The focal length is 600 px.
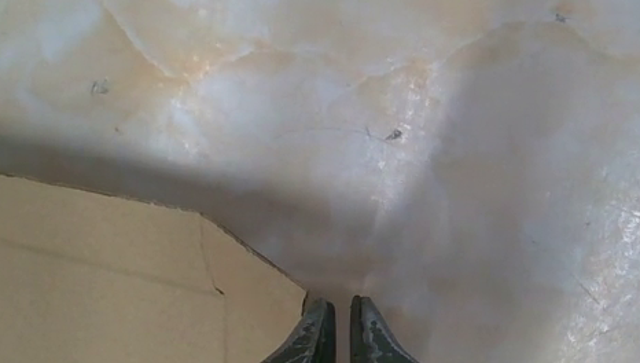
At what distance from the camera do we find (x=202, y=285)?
17.9cm

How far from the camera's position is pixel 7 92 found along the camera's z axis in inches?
7.36

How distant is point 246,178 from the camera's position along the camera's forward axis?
16.7cm

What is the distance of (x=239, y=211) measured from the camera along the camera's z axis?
17.1 cm

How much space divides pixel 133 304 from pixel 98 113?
6.0 cm

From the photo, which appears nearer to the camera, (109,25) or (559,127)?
(559,127)

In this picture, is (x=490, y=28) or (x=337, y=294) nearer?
(x=490, y=28)

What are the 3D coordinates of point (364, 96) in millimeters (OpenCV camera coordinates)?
(11, -21, 150)

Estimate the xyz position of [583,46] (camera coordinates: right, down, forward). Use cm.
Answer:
(5.9, -3.0, 13.1)

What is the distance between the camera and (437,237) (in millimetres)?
153

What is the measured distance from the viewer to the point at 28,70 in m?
0.18

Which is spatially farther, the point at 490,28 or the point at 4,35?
the point at 4,35

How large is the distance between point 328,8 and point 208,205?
0.07 metres

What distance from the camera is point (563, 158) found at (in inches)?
5.42

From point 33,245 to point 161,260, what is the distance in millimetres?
48

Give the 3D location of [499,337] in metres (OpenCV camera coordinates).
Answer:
(0.048, 0.042, 0.154)

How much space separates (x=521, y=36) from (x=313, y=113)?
0.05 meters

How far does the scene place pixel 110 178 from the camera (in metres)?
0.18

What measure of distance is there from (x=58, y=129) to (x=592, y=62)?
0.15 m

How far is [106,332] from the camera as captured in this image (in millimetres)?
197

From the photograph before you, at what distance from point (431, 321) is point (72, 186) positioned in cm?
11.6
